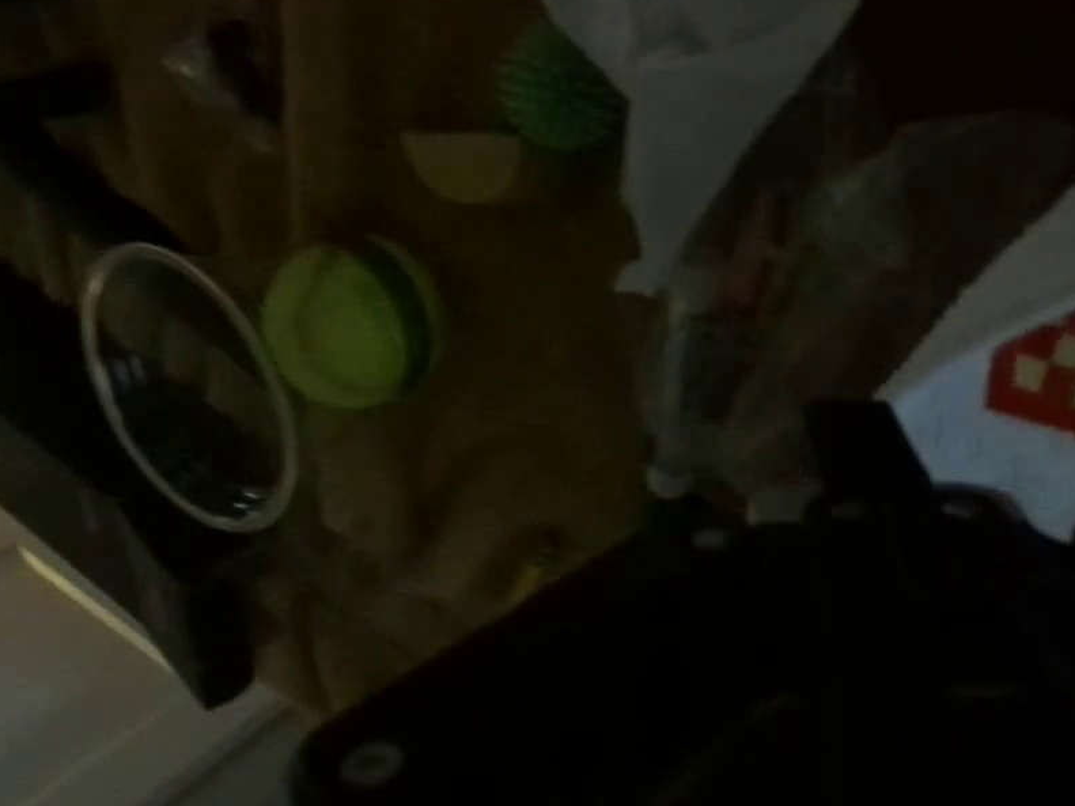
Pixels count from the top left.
<question>The yellow-green ball sits toward which compass direction, east or west, if this photo was taken with the camera level and looking south?
A) east
B) west</question>
<answer>A</answer>
<question>If arms enter from the left and right edges of the photo and the nearer arm always does the grasp, should the right arm take the yellow-green ball?
A) yes
B) no</question>
<answer>B</answer>
